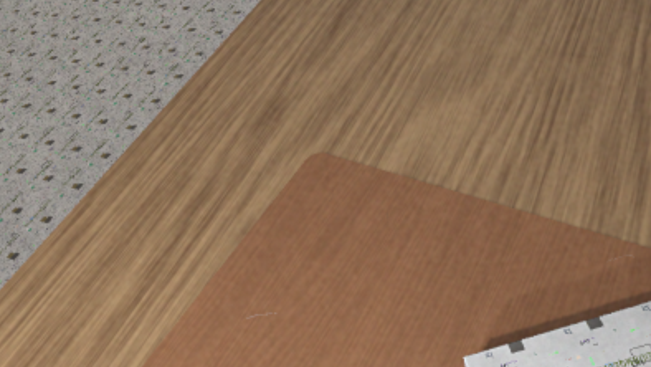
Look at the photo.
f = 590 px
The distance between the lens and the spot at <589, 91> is 520 mm.
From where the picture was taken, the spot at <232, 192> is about 553 mm away.
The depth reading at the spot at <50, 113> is 2488 mm.
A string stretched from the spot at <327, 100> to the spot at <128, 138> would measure 1794 mm.
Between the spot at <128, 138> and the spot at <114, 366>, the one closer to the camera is the spot at <114, 366>.
